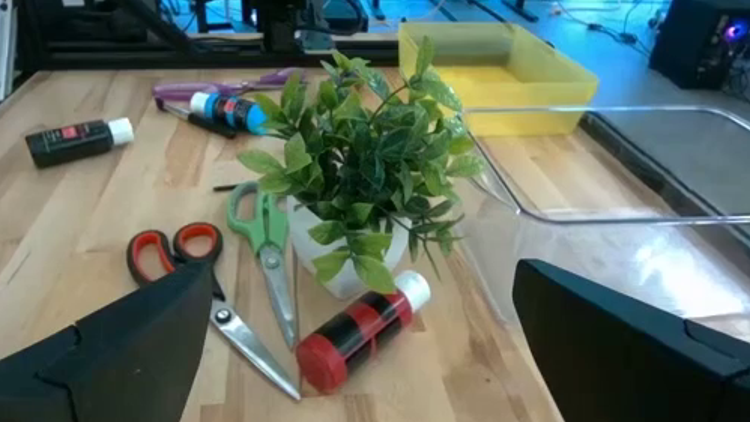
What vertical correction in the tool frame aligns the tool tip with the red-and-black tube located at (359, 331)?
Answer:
11.9 cm down
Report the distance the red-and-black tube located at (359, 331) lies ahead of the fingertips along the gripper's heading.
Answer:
approximately 15.2 cm
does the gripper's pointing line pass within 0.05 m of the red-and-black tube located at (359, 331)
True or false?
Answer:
false
